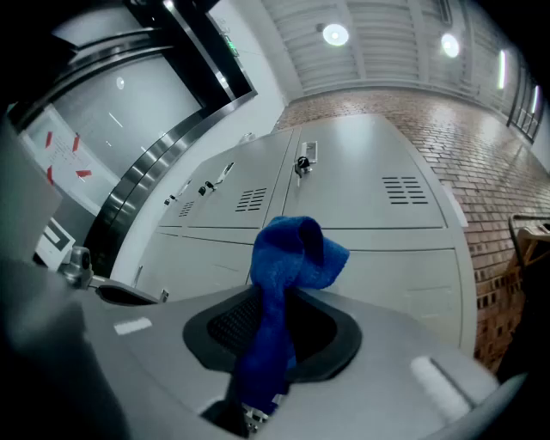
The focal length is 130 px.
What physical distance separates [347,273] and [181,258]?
34.7 centimetres

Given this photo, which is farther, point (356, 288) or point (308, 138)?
point (308, 138)

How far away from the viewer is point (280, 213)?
0.752 ft

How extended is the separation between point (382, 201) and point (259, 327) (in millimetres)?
226

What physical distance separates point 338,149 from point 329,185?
0.426 feet

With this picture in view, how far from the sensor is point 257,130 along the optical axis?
5.020ft

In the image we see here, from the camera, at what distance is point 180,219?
393 mm

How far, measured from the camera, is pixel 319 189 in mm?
226

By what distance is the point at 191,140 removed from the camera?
687 mm

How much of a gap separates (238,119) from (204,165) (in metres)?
0.979

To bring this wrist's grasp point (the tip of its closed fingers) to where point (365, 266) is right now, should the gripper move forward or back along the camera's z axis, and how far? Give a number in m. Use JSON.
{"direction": "forward", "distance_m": 0.025}

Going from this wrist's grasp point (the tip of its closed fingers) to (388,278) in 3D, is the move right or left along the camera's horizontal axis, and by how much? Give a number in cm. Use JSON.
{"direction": "right", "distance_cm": 13.6}

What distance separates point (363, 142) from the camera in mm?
254

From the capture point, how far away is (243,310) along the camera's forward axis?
7.3 cm

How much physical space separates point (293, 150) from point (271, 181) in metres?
0.131

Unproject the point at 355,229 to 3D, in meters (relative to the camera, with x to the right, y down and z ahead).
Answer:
(0.109, 0.014, 0.161)

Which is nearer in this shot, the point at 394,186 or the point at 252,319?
the point at 252,319

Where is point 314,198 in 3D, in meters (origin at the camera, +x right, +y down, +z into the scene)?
(0.067, -0.036, 0.219)

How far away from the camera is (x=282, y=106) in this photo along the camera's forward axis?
2813mm

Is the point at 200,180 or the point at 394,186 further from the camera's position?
the point at 200,180

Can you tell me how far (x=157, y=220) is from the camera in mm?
520

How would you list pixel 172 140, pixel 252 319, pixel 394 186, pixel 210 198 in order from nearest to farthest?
pixel 252 319, pixel 394 186, pixel 210 198, pixel 172 140

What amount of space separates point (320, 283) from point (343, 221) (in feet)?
0.341

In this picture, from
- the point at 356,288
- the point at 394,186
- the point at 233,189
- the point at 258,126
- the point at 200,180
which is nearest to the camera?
the point at 356,288

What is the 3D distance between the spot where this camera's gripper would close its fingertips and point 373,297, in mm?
119

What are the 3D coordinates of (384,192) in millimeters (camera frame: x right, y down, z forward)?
(175, -44, 171)

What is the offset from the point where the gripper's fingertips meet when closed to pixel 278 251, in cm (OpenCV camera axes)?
(0.9, -2.6, 0.1)
